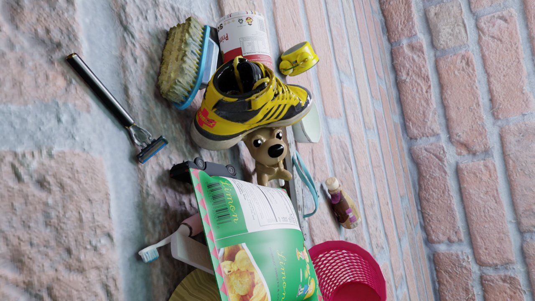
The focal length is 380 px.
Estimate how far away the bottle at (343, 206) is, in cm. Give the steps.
Opposite edges: (329, 177), (354, 228)
Actual span across the line of sight ≈ 15.3 cm
Span in pixels = √((354 - 329)² + (228 - 177)²) = 57 px
Distance = focal length · actual span / span in pixels = 380 · 15.3 / 57 = 102.0 cm
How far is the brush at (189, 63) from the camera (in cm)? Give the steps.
Opposite edges: (187, 18), (187, 107)
Actual span across the line of sight ≈ 12.8 cm
Span in pixels = 107 - 18 = 89 px
Distance = focal length · actual span / span in pixels = 380 · 12.8 / 89 = 54.7 cm
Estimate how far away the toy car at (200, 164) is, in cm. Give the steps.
Opposite edges: (169, 174), (233, 166)
Actual span across the line of sight ≈ 9.2 cm
Span in pixels = √((233 - 169)² + (174 - 166)²) = 64 px
Distance = focal length · actual span / span in pixels = 380 · 9.2 / 64 = 54.6 cm
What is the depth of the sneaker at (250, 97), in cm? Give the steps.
Opposite edges: (198, 108), (311, 107)
Actual span across the line of sight ≈ 17.1 cm
Span in pixels = √((311 - 198)² + (108 - 107)²) = 113 px
Distance = focal length · actual span / span in pixels = 380 · 17.1 / 113 = 57.5 cm
